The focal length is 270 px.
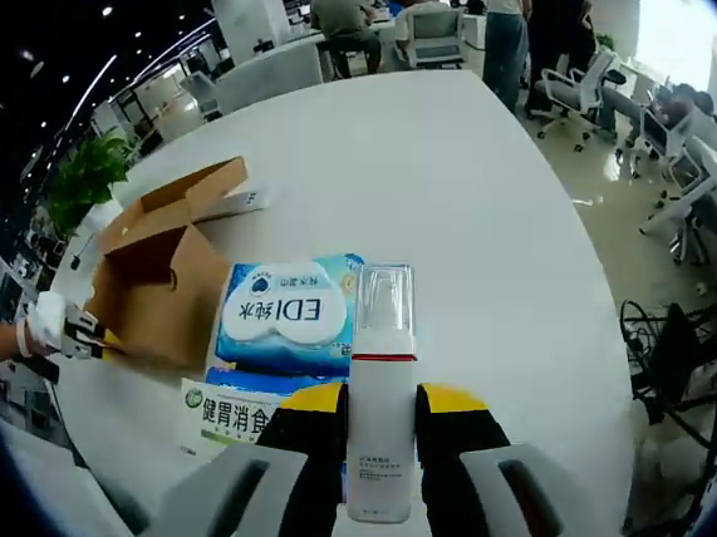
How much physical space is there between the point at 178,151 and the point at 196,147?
0.146 m

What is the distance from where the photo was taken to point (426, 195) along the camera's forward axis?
0.337 metres

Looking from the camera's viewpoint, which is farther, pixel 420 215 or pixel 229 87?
pixel 229 87

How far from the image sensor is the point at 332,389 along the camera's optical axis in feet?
0.323

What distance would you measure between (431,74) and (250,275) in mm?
793

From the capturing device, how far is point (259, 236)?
36.2 centimetres

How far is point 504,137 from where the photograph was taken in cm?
38.5

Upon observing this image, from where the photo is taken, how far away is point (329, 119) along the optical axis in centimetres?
53.5

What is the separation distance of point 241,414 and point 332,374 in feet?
0.249

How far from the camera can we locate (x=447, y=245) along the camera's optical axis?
0.287m

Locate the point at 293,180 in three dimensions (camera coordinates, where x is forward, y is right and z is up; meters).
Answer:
(0.422, -0.111, 0.149)

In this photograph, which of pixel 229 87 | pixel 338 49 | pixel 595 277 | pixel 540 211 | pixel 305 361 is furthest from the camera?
pixel 338 49

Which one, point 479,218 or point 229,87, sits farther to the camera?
point 229,87

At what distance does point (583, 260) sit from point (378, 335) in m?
0.290

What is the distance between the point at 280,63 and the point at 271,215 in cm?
75.1

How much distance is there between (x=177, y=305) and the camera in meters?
0.236

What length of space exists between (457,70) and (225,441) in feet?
3.270

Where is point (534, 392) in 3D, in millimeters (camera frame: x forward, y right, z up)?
(181, 157, -113)

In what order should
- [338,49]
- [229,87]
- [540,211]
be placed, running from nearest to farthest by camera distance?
[540,211] → [229,87] → [338,49]

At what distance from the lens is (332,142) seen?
18.42 inches

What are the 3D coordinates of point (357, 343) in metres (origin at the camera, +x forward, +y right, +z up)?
(0.110, -0.001, -0.032)

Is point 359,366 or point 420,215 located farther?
point 420,215

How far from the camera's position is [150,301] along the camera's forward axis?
35.1cm
